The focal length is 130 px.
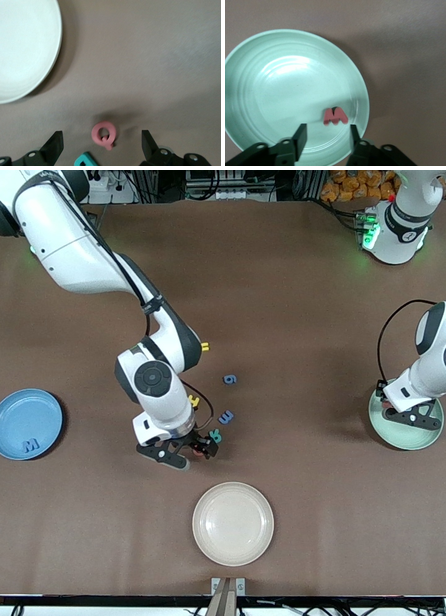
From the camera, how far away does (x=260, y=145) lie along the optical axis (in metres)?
0.106

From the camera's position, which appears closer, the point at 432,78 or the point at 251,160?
the point at 251,160

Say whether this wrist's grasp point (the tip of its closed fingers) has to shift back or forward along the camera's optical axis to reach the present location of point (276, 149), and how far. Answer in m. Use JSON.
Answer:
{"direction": "back", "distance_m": 0.055}

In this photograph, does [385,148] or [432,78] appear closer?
[385,148]

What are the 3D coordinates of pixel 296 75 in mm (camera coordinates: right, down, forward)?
(-55, -12, 186)

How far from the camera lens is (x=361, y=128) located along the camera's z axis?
180 millimetres

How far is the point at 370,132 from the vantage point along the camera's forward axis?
0.691 ft

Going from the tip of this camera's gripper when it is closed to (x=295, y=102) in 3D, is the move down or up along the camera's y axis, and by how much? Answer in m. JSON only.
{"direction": "up", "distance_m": 0.036}

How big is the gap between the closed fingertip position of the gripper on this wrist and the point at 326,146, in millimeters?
53

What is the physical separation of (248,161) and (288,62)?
12.2cm

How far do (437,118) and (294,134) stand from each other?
0.209 meters

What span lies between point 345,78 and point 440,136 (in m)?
0.180

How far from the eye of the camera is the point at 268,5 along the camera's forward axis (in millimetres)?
169

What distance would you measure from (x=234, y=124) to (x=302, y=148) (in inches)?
4.76

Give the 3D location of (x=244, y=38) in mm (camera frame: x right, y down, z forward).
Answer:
(-124, -62, 179)

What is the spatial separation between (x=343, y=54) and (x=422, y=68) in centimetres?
11.6

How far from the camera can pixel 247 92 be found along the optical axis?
0.190 meters

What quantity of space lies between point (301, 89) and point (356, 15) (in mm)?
124

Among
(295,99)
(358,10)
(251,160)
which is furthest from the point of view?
(295,99)

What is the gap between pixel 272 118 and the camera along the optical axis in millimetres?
202

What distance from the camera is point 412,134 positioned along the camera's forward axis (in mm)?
210

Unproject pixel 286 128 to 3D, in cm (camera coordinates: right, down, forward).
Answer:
(-7.7, 6.8, 20.6)

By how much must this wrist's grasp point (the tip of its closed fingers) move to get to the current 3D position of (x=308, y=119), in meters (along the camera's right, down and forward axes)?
(-0.032, -0.009, 0.036)

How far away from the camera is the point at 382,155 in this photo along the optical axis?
10.4 cm

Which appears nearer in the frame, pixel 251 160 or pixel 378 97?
pixel 251 160

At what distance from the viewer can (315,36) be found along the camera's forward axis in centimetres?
14.7

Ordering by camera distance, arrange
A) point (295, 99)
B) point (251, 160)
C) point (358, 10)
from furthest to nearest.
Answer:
point (295, 99)
point (358, 10)
point (251, 160)
